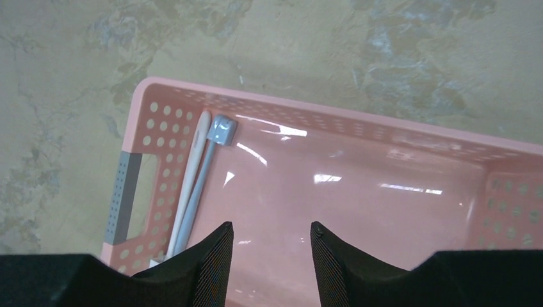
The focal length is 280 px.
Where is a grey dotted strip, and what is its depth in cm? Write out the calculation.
Position in the image: (130, 159)
Endpoints: (114, 244), (131, 153)
Apparent span = √((131 - 114)² + (244 - 153)²) = 93 px
True span ≈ 7.7 cm
Depth = focal length · true span / apparent span = 280 · 7.7 / 93 = 23.2 cm
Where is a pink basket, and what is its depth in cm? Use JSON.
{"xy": [419, 188], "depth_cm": 23.5}
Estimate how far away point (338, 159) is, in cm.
25.5
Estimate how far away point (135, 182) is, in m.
0.23
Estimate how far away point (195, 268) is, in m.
0.08
